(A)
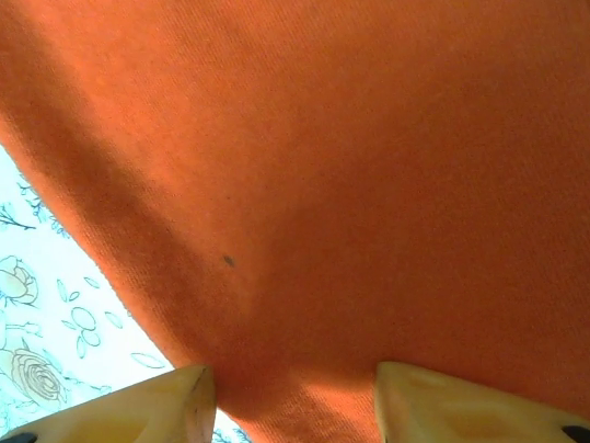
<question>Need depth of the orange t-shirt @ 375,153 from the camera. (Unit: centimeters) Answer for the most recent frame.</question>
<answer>7.4 cm</answer>
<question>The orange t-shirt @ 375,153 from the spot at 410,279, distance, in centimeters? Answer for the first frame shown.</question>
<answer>2.4 cm</answer>
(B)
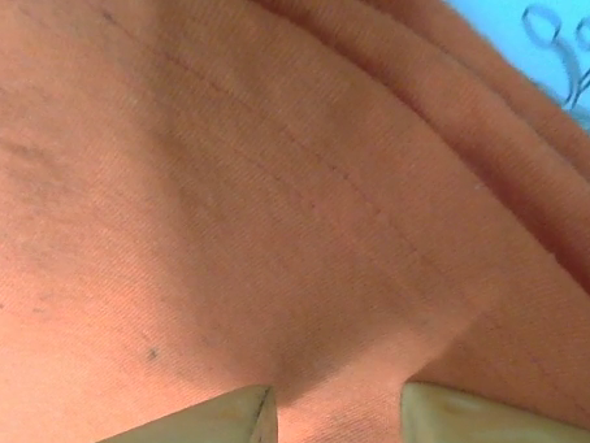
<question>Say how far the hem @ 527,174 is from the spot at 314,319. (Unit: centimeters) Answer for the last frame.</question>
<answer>4.4 cm</answer>
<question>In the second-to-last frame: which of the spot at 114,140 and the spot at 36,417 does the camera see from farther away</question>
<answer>the spot at 36,417</answer>
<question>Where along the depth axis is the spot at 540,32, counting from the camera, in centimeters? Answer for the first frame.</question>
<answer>6.1 cm</answer>
